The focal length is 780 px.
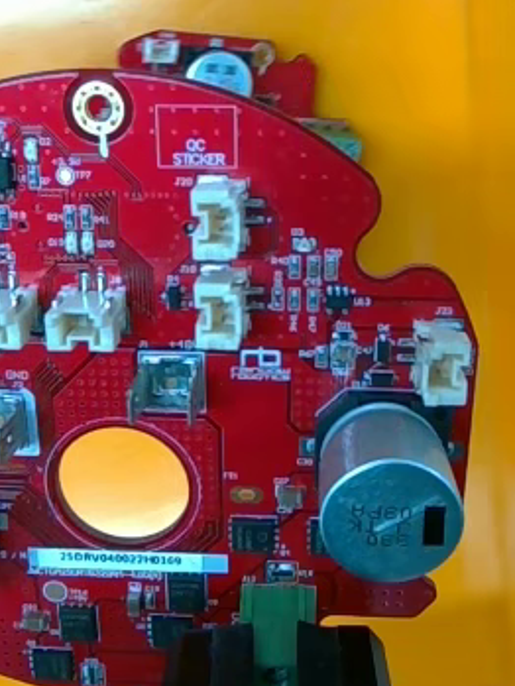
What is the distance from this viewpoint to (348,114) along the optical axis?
0.208 m

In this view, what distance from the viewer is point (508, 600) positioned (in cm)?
26.2

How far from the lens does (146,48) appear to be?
188 mm

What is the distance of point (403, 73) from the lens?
203 mm

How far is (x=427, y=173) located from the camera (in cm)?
21.3

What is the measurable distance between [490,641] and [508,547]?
0.041 m

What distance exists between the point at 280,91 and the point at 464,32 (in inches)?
2.04

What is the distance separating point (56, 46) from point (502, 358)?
0.498ft

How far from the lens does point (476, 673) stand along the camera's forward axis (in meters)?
0.276

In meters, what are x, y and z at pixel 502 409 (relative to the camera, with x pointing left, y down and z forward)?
(-0.073, 0.020, 0.231)

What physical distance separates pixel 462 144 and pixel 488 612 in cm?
15.9

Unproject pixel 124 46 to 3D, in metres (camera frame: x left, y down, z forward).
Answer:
(0.034, -0.075, 0.191)

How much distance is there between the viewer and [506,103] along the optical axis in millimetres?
183

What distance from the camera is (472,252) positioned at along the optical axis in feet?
0.727

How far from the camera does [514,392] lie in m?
0.215

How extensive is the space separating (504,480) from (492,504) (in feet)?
0.036

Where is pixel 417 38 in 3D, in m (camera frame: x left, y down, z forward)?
(-0.043, -0.082, 0.200)

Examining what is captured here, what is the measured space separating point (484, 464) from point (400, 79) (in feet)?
0.401
